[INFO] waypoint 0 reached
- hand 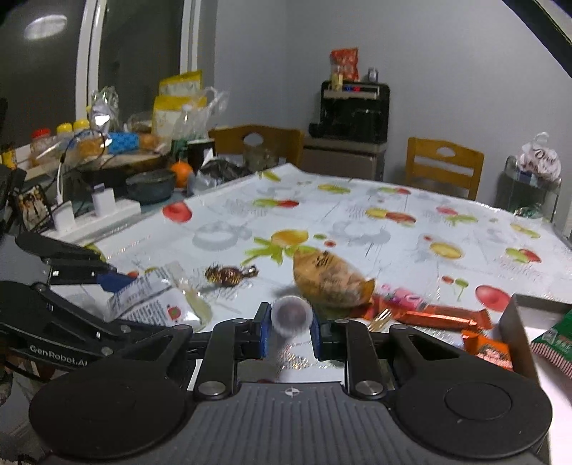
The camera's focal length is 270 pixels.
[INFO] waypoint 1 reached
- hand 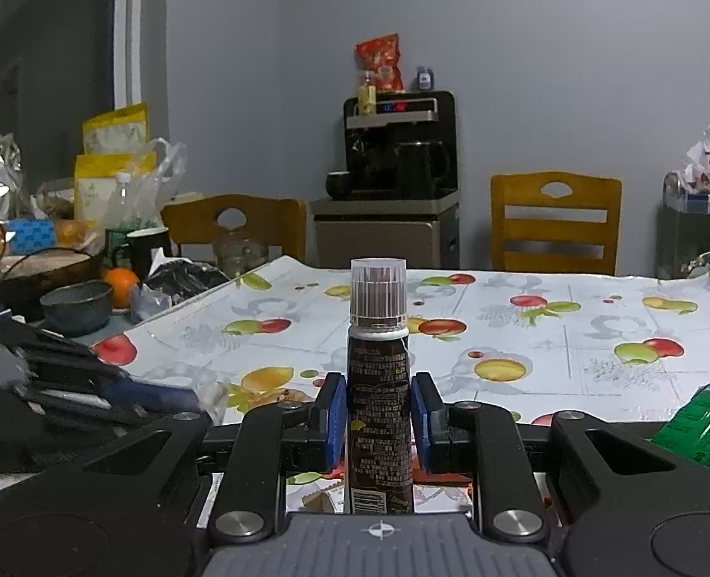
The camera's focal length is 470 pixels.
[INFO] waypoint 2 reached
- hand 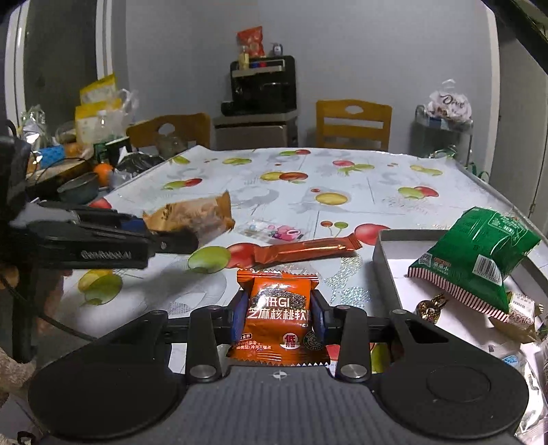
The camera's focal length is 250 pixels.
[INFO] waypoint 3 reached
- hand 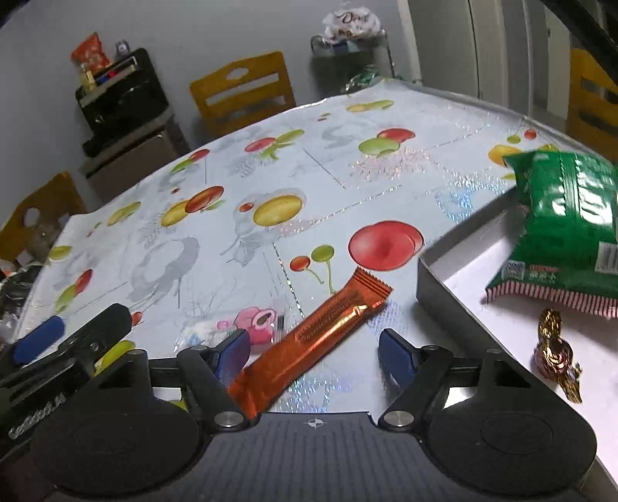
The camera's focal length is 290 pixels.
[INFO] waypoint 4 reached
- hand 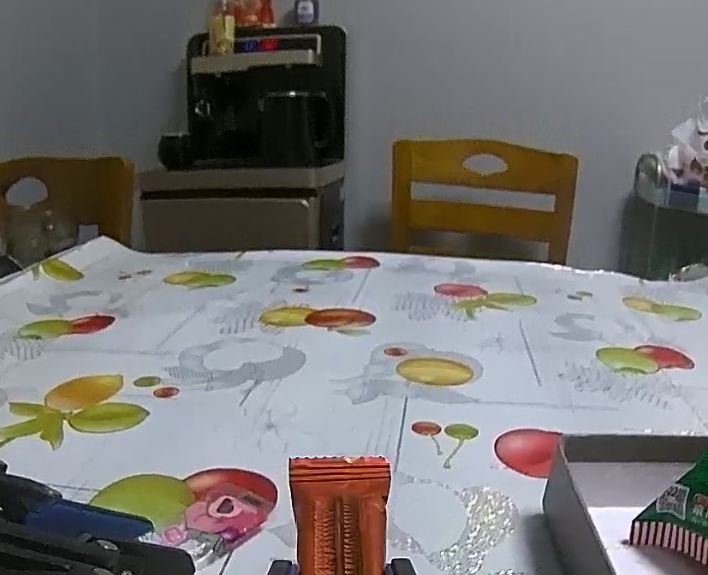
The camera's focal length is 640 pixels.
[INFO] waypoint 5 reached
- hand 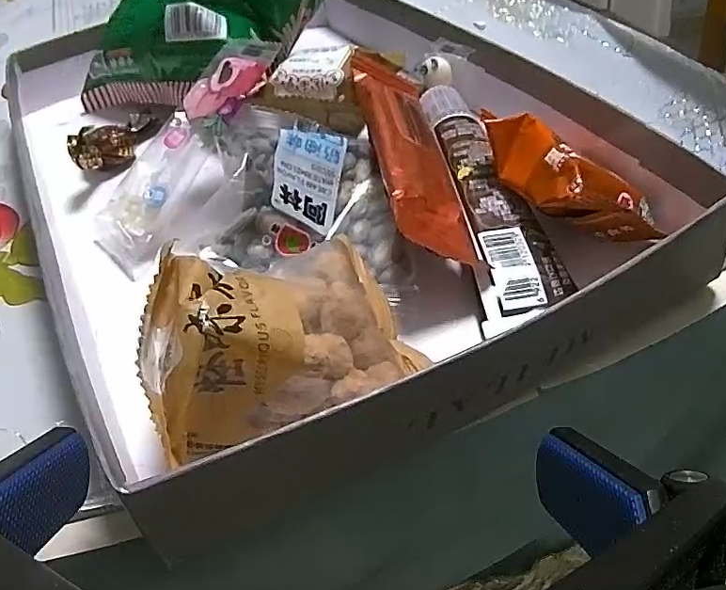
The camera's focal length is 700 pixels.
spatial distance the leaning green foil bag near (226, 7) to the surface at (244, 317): 0.7 feet
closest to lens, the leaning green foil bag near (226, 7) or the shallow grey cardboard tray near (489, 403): the shallow grey cardboard tray
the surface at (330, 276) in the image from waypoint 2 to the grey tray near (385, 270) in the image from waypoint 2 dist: 0.2 feet
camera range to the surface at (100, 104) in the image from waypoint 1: 4.2 feet
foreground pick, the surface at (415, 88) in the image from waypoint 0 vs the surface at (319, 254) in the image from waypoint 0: the surface at (319, 254) in the image from waypoint 0
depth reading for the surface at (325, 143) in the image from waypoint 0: 4.1 feet
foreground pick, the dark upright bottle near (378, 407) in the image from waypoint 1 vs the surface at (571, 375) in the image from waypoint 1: the dark upright bottle near (378, 407) in the image from waypoint 1
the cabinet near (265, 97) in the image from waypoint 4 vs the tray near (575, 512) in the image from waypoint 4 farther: the cabinet
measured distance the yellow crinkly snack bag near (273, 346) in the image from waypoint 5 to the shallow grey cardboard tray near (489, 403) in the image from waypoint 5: 0.2 feet
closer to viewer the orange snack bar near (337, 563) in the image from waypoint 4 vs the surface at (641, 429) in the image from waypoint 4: the orange snack bar near (337, 563) in the image from waypoint 4
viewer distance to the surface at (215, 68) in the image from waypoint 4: 4.9 feet
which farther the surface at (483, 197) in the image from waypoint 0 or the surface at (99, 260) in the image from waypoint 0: the surface at (483, 197) in the image from waypoint 0
